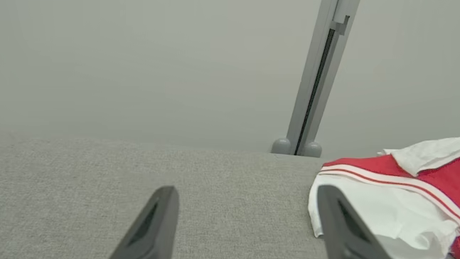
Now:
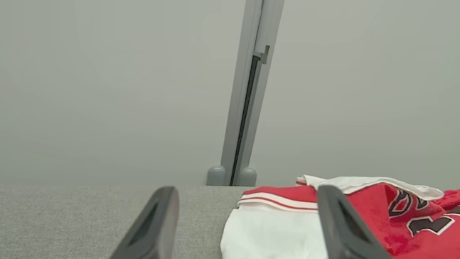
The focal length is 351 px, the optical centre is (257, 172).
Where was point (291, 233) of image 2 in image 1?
[380, 205]
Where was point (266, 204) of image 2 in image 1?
[347, 176]
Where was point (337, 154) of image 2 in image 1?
[407, 134]
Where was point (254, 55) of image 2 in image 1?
[331, 27]
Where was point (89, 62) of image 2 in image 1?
[169, 28]
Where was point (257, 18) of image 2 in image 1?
out of view
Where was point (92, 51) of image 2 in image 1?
[174, 16]
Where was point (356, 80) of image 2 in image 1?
[437, 56]
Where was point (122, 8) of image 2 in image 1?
out of view
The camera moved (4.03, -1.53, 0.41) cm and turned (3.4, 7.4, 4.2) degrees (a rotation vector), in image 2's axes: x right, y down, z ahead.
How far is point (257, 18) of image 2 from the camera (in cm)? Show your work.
Same point in image 1: out of view, so can't triangulate
Estimated depth ≈ 64.6 cm
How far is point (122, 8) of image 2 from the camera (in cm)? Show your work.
Same point in image 1: out of view, so can't triangulate
Estimated depth ≈ 57.8 cm
